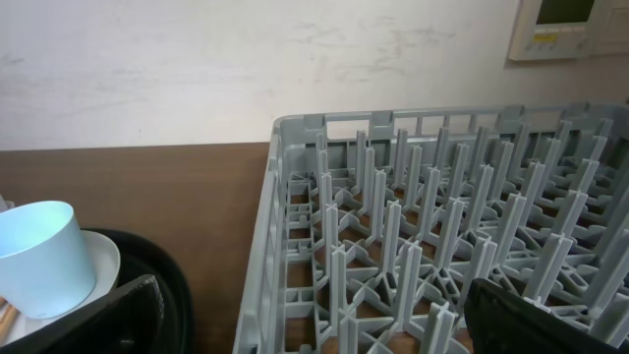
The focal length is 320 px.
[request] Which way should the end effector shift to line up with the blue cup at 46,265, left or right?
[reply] Relative to the gripper, the blue cup at 46,265 is on the left.
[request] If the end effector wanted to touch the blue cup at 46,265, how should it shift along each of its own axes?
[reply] In gripper coordinates, the offset from the fingertips to the blue cup at 46,265 is 21.3 cm to the left, 9.9 cm down and 12.6 cm forward.
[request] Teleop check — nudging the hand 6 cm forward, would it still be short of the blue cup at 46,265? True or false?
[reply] true
